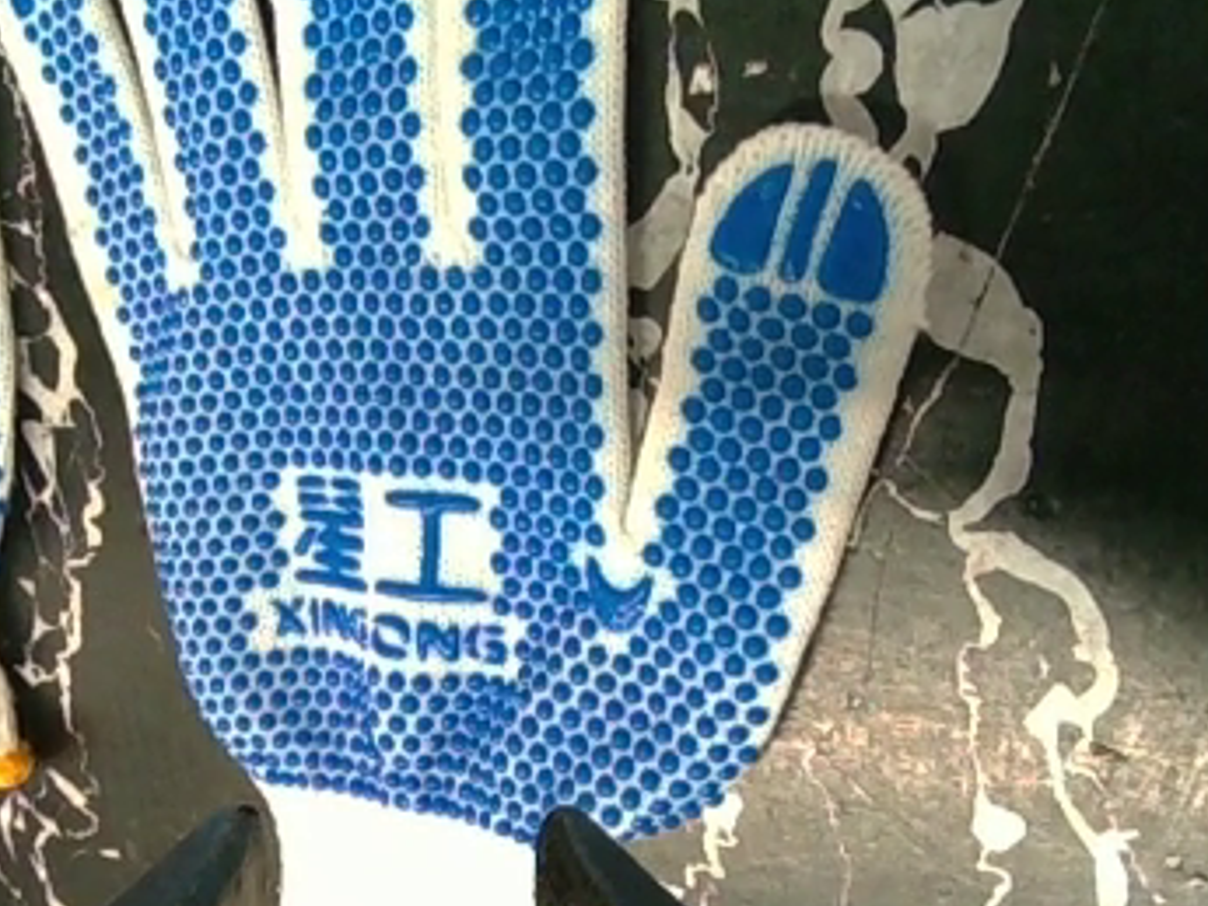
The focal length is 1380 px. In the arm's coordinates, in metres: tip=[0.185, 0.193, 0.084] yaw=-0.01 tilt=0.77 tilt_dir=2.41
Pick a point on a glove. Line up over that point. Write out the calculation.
Glove: pixel (463, 617)
Spot straight below the gripper: (672, 658)
Gap right in the image ≈ -0.036 m
Gap up in the image ≈ -0.001 m
Image right, in the arm's axes = (cos(yaw), sin(yaw)) = (cos(-0.01), sin(-0.01)) = (1.000, -0.010)
Image up, in the arm's axes = (-sin(yaw), cos(yaw)) = (0.010, 1.000)
Move = gap right * image right + gap up * image up = -0.036 * (1.000, -0.010) + (-0.001) * (0.010, 1.000) = (-0.036, -0.001) m
New position = tip + move = (0.185, 0.193) + (-0.036, -0.001) = (0.149, 0.192) m
Distance to move = sqrt((-0.036)^2 + (-0.001)^2) = 0.036 m
Lined up before moving (within 0.02 m)? 0.036 >= 0.02, so no
